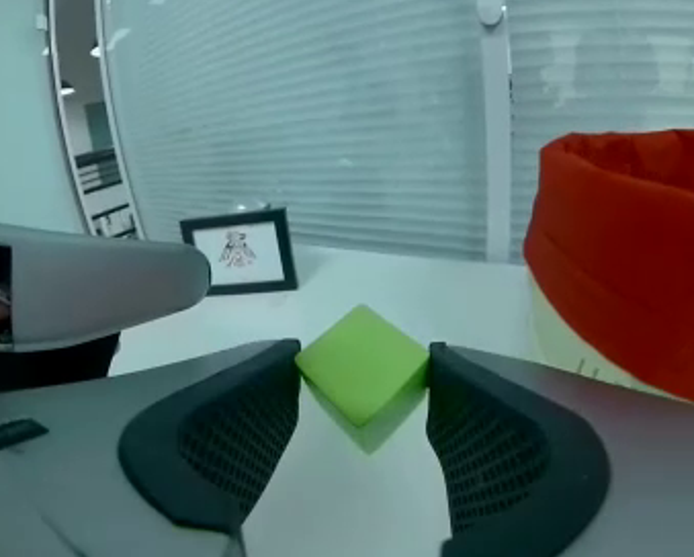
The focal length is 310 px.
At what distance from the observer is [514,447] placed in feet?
0.200

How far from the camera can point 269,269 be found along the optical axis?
1.331 feet

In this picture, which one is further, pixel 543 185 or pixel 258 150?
pixel 258 150

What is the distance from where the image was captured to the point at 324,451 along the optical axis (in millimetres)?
227

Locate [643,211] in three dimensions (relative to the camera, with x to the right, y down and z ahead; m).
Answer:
(0.092, -0.014, 0.071)

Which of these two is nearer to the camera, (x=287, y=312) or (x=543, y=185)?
(x=543, y=185)

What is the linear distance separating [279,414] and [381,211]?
16.85 inches

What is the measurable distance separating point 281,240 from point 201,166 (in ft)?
1.375

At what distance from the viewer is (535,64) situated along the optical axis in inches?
10.65

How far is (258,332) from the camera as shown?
0.353 meters

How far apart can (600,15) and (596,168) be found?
0.340m

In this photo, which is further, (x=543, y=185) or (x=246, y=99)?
(x=246, y=99)

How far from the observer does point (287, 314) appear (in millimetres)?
375

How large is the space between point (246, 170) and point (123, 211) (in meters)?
1.779

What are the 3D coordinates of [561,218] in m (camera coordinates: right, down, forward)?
(0.092, -0.021, 0.113)

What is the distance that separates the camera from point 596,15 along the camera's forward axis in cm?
20.2

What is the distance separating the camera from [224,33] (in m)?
0.444
